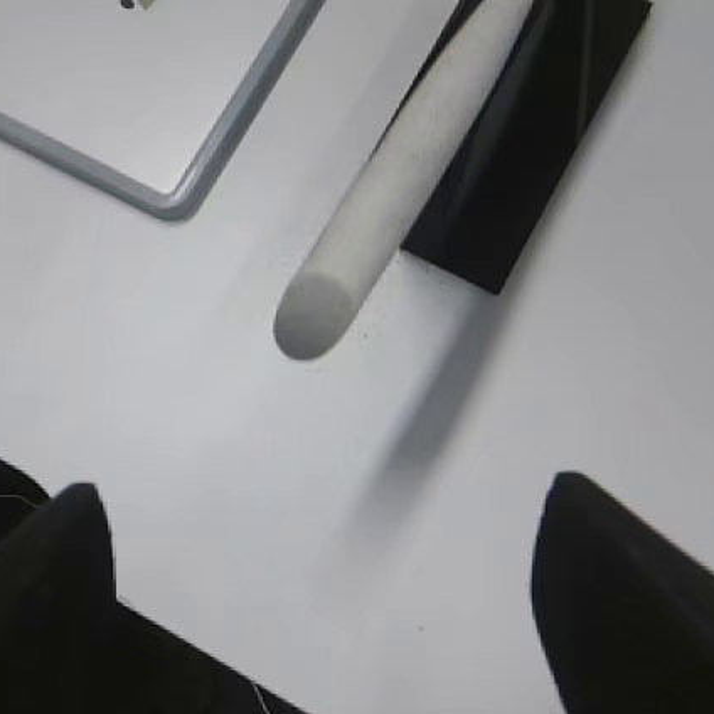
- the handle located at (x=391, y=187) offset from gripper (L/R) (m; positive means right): 0.018
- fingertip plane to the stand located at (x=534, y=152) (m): 0.249
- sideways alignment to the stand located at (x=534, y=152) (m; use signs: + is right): 0.091
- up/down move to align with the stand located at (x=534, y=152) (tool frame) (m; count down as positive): -0.014
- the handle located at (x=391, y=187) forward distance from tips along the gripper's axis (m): 0.101
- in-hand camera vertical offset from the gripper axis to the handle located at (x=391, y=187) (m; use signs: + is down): -0.031
